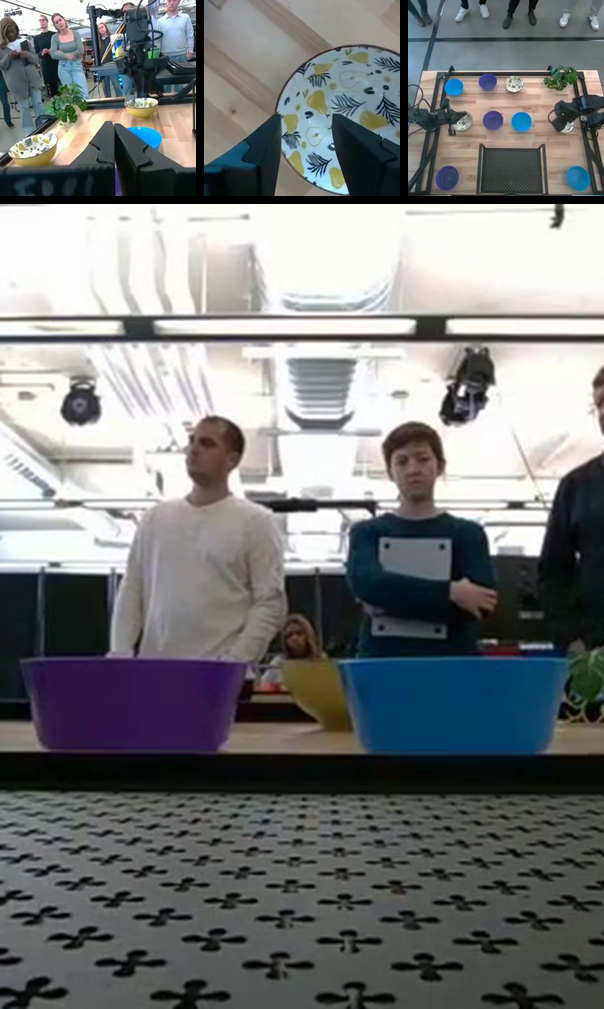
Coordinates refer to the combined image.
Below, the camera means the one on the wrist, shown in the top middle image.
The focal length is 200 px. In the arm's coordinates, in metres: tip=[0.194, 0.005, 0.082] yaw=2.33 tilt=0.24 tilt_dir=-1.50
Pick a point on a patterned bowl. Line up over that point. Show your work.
Patterned bowl: pixel (361, 113)
Where the gripper would land: (319, 95)
Offset right in the image ≈ 0.039 m
Offset up in the image ≈ -0.017 m
Image right, in the arm's axes = (cos(yaw), sin(yaw)) = (cos(2.33), sin(2.33)) = (-0.688, 0.725)
Image up, in the arm's axes = (-sin(yaw), cos(yaw)) = (-0.725, -0.688)
Move = offset right · image right + offset up · image up = 0.039 · (-0.688, 0.725) + (-0.017) · (-0.725, -0.688) = (-0.015, 0.040) m
Goal = tip + move = (0.194, 0.005) + (-0.015, 0.040) = (0.179, 0.045) m
Distance to move = √((-0.015)² + 0.040²) = 0.043 m
Lined up already (within 0.02 m)? 0.043 ≥ 0.02, so no
